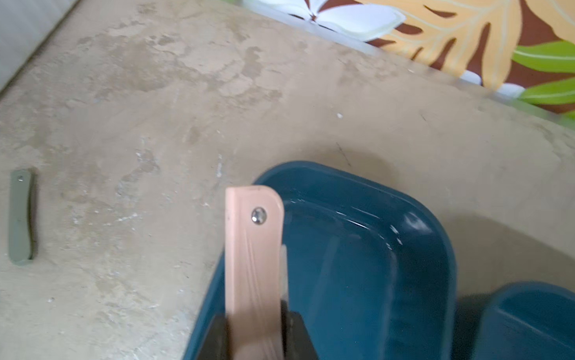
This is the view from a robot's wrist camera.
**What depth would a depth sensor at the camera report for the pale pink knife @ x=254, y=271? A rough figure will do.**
91 mm

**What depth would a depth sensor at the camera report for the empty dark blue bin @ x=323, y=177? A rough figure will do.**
232 mm

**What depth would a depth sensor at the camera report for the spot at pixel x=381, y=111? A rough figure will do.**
334 mm

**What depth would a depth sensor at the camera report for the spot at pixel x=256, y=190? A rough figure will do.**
94 mm

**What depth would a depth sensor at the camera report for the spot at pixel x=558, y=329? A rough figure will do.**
257 mm

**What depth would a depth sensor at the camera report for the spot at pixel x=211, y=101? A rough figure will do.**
316 mm

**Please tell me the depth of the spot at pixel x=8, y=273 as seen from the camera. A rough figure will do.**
228 mm

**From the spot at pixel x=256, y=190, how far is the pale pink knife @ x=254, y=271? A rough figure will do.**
26 mm

